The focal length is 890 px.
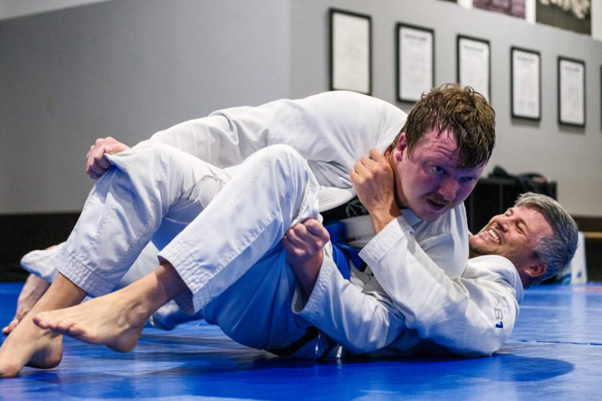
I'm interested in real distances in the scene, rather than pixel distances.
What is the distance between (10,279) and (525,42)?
510 centimetres

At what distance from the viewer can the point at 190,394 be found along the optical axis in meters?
1.64

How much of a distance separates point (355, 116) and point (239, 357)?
0.70 m

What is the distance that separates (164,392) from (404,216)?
823 mm

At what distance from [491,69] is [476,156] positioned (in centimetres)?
630

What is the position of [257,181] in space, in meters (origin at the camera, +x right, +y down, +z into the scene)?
(-0.09, -0.04, 1.83)

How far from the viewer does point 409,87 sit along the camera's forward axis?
24.0 feet

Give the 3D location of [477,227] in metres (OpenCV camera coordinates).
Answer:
(1.49, 0.22, 7.54)

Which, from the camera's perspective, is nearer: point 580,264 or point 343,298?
point 343,298

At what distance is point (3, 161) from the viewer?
8.38 m

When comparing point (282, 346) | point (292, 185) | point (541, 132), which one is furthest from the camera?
point (541, 132)

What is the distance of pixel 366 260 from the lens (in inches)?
84.7

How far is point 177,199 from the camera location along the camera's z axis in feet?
6.59

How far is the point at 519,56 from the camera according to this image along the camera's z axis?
8383 mm

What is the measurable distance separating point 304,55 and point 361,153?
167 inches

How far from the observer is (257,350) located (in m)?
2.48

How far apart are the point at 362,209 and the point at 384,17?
5114 millimetres

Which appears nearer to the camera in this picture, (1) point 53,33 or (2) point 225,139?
(2) point 225,139

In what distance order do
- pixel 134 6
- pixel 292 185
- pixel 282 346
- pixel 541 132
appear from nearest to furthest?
pixel 292 185, pixel 282 346, pixel 134 6, pixel 541 132

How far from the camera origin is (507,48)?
827 cm

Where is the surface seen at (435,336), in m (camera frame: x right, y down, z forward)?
(0.33, 0.33, 2.18)

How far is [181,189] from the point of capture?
1995 millimetres

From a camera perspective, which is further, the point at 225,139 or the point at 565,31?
the point at 565,31
